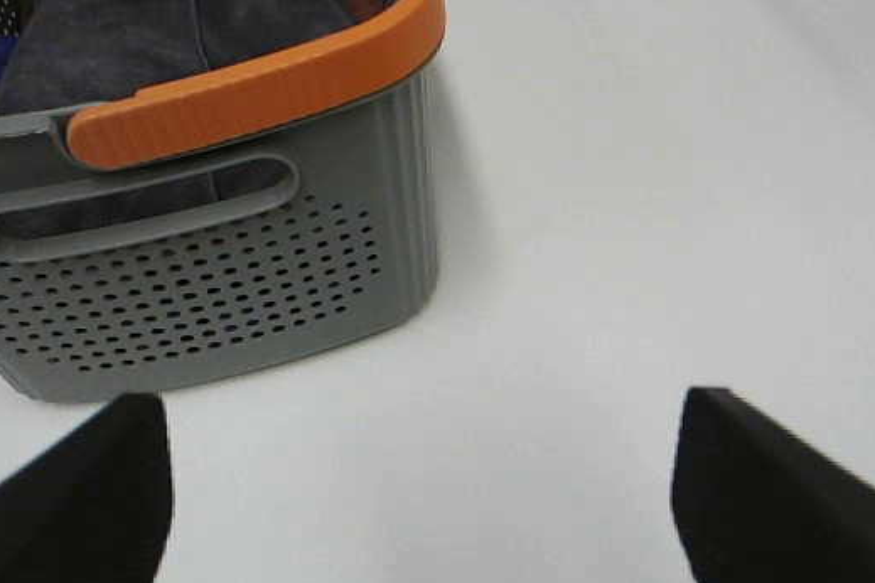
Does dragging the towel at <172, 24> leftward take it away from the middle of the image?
Yes.
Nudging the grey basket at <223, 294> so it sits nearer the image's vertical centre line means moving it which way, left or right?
Right.
